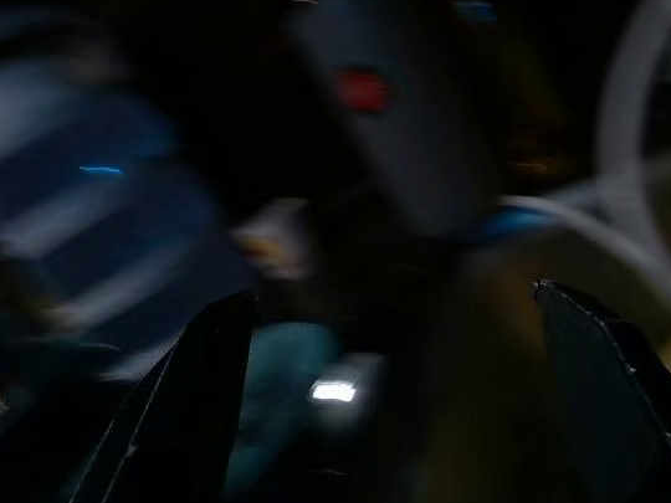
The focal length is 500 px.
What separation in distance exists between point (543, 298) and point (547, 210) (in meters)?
0.384

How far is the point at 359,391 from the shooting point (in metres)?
0.291

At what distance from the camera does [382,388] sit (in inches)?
12.73

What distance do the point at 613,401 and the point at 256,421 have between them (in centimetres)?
32.9

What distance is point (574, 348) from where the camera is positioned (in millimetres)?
92

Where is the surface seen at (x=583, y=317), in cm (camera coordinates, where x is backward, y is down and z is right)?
(-8.8, 1.2, 4.4)

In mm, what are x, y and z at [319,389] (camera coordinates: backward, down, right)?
(-303, 81, -9)

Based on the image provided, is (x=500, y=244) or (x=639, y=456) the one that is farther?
(x=500, y=244)

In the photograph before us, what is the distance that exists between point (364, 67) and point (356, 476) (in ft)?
1.052

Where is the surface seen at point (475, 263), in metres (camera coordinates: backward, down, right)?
(-0.472, 0.011, 0.133)

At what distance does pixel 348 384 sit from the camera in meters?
0.295

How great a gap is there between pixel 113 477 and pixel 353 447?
24.2cm

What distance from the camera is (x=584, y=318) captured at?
0.088 m

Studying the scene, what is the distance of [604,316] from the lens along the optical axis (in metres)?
0.085

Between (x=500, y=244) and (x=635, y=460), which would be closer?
(x=635, y=460)

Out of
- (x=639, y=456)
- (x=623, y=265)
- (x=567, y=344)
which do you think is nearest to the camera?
(x=639, y=456)

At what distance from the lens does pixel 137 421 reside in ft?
0.237

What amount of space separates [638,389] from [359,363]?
24.4cm

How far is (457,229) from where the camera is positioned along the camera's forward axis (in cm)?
47.7

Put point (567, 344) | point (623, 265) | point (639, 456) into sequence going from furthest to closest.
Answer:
1. point (623, 265)
2. point (567, 344)
3. point (639, 456)

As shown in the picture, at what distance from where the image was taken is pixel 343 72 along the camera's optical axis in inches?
17.16

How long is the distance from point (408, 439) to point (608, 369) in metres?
0.240

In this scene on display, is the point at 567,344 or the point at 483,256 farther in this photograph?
the point at 483,256
